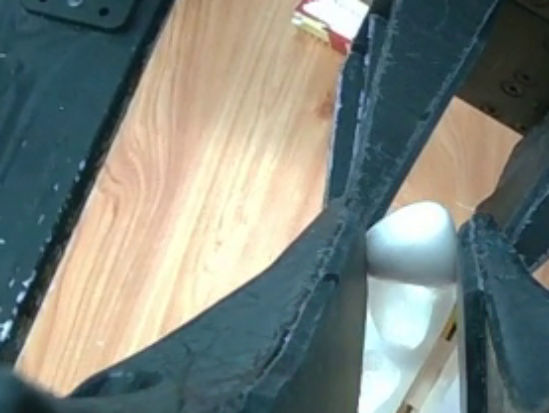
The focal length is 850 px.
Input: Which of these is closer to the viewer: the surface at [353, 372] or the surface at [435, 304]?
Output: The surface at [353, 372]
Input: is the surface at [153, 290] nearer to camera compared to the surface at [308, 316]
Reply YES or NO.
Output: NO
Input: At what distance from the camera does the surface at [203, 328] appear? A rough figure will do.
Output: 10 cm
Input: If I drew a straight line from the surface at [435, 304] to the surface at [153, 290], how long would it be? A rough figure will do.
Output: 34 cm
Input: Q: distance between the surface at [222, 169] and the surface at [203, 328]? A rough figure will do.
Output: 41 cm
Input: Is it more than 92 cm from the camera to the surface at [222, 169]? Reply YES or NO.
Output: NO
